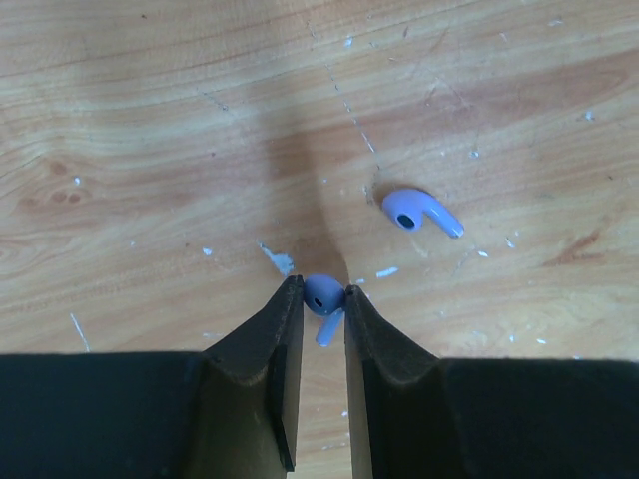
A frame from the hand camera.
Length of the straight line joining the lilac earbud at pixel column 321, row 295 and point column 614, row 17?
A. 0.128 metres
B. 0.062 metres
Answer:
A
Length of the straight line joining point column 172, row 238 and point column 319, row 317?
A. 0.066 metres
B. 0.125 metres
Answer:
A
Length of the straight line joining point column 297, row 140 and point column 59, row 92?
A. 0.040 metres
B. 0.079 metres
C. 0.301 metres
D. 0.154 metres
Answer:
B
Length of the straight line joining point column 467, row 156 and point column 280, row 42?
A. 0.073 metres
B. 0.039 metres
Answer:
A
